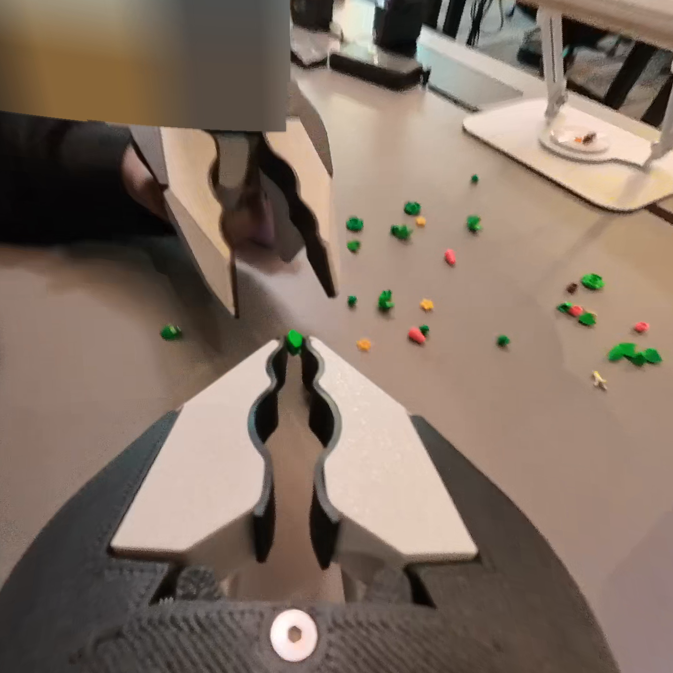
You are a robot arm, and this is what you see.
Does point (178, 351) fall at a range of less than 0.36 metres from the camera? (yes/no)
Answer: Yes.
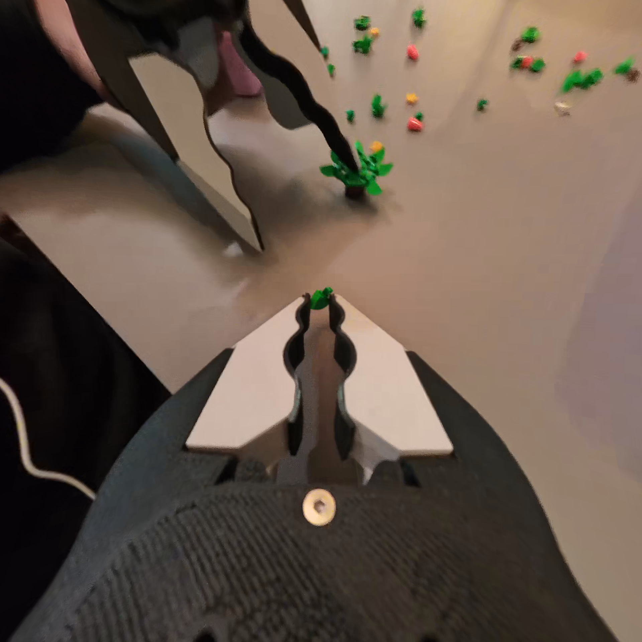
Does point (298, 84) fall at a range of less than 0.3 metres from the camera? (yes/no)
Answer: Yes.
